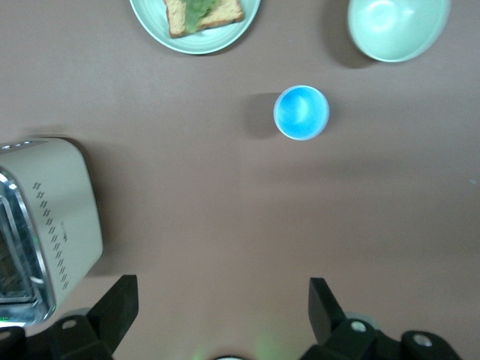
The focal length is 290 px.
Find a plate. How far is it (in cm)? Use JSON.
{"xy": [151, 11], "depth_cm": 43.8}
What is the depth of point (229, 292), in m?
0.614
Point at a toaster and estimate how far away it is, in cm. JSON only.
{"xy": [50, 232], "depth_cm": 40.4}
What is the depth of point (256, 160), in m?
0.527
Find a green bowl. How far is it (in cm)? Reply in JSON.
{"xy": [392, 30], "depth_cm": 45.0}
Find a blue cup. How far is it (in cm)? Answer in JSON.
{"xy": [301, 109], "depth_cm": 48.3}
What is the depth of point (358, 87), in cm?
48.9
